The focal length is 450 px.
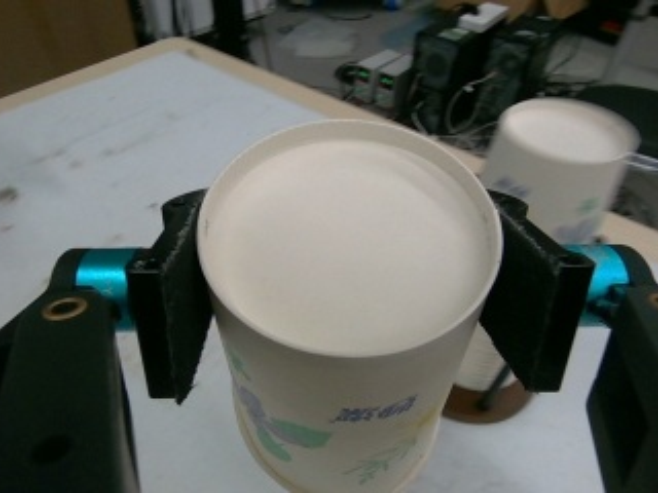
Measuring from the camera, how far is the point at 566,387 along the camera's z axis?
31.6cm

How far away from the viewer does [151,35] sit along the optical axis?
1995 millimetres

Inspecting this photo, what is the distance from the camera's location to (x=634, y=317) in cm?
6.9

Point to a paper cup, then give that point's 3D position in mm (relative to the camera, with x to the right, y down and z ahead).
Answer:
[348,309], at (3, 11, 80)

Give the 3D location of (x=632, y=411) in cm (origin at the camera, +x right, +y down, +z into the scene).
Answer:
(4.6, 2.5, 7.0)

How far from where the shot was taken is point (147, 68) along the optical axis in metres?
0.650

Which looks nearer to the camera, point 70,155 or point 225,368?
point 225,368

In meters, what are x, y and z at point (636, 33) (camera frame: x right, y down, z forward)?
(0.993, -0.689, 1.494)

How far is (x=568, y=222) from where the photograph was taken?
0.201 metres

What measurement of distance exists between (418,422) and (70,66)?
2223 mm

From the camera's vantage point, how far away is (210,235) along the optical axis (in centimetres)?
8.9

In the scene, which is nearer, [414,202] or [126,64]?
[414,202]

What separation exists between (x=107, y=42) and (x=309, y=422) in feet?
7.379

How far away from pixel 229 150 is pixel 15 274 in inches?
9.73

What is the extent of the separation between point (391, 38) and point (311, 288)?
271.6 centimetres

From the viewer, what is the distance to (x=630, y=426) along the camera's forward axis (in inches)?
2.74

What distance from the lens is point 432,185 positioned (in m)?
0.097

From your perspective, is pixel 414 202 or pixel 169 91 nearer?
pixel 414 202
